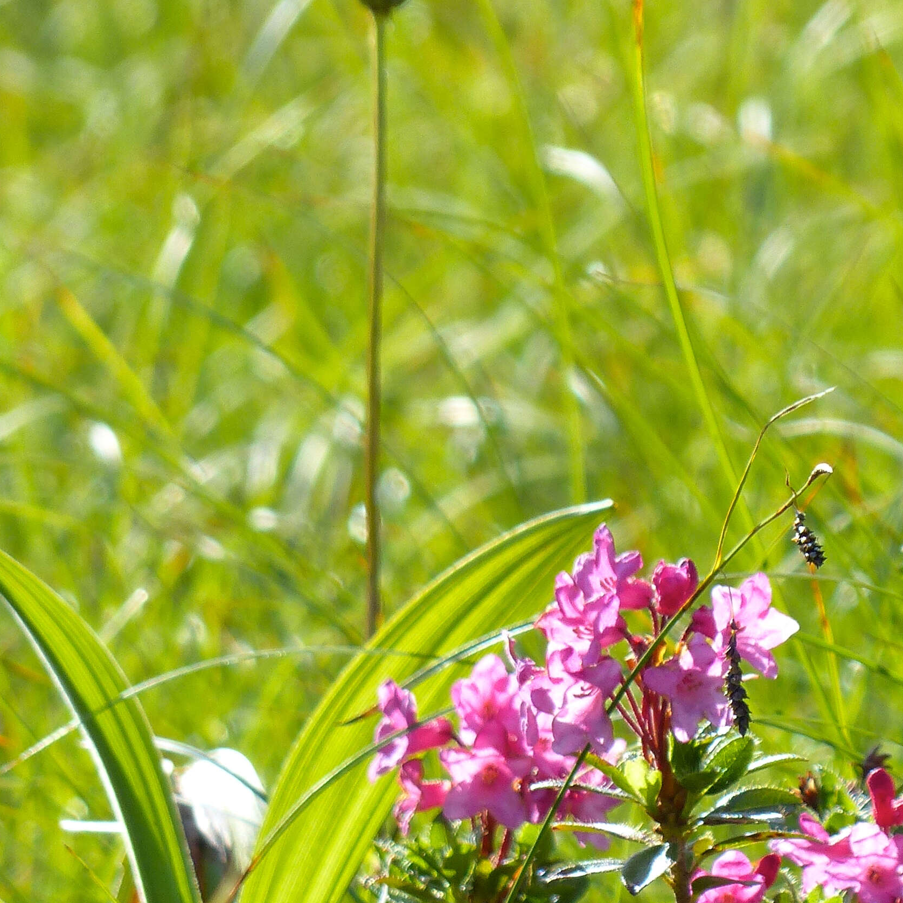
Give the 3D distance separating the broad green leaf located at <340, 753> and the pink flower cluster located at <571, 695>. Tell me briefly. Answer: Approximately 15 centimetres.
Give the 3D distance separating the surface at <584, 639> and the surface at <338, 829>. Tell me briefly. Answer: Approximately 15 centimetres.
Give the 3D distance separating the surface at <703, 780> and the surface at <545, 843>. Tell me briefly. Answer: Approximately 5 centimetres.
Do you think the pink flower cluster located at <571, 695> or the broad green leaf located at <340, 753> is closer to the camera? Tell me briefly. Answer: the pink flower cluster
